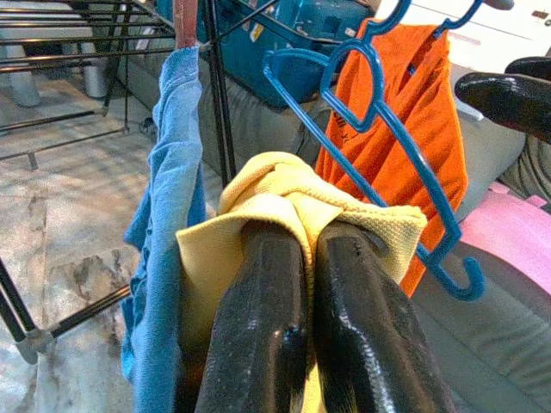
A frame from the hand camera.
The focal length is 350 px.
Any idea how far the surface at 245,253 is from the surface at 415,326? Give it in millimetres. Roughly 38mm.
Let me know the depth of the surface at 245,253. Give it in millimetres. Roughly 79mm.
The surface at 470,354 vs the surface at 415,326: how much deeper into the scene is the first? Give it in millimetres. Roughly 711mm.
